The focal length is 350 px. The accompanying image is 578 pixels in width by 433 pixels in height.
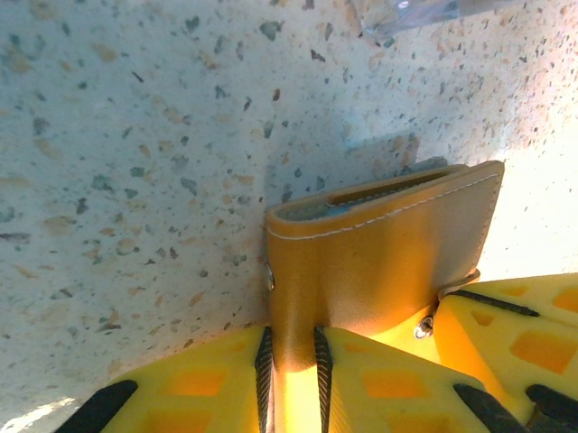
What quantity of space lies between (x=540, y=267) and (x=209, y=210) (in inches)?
9.17

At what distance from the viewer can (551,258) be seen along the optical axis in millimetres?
228

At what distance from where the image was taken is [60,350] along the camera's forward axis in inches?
2.60

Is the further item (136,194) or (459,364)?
(459,364)

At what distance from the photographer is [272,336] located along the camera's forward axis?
3.52 inches

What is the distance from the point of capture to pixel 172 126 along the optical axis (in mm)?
62

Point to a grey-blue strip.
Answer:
(316, 213)

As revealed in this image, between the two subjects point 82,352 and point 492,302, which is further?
point 492,302

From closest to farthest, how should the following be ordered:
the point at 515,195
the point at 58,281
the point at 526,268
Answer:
the point at 58,281, the point at 515,195, the point at 526,268

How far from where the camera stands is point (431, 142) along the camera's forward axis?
105mm

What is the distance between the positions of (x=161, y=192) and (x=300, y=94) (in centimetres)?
3.4

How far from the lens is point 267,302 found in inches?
3.66

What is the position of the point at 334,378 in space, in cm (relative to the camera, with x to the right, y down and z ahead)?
(0.8, 3.0, 6.5)

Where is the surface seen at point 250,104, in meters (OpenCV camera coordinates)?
(-0.007, -0.022, 0.068)

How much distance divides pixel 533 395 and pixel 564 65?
5.06 inches

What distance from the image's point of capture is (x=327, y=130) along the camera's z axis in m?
0.081

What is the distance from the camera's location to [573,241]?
0.789 feet

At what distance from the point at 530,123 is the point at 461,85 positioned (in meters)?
0.055
